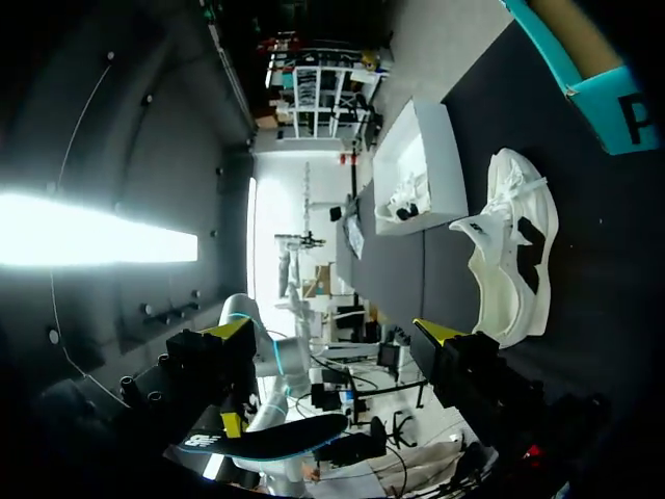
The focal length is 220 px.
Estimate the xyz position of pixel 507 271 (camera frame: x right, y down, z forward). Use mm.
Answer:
(200, 31, 194)

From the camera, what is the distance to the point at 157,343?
179.7 centimetres

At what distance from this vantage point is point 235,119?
367.1 cm

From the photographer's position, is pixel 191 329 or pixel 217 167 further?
pixel 217 167

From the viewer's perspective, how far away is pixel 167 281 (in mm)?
2658

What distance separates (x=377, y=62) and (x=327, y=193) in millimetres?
2951

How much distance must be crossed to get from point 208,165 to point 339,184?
2.890m

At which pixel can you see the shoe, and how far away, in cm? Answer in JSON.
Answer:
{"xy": [515, 260], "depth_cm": 19.5}

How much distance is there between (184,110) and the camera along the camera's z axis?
8.308ft

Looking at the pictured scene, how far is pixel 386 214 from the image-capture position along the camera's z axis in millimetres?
684

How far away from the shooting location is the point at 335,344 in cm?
206.9

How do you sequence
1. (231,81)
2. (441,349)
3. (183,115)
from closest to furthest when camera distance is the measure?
1. (441,349)
2. (183,115)
3. (231,81)

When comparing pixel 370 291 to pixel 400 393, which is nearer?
pixel 370 291

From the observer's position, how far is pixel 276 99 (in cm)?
351.6

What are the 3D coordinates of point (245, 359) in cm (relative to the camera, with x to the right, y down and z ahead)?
(-4.3, 5.6, 9.2)

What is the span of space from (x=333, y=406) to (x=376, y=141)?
534.8cm

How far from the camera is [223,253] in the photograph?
4500 mm

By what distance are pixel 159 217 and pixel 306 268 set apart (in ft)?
9.479

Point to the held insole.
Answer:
(271,436)
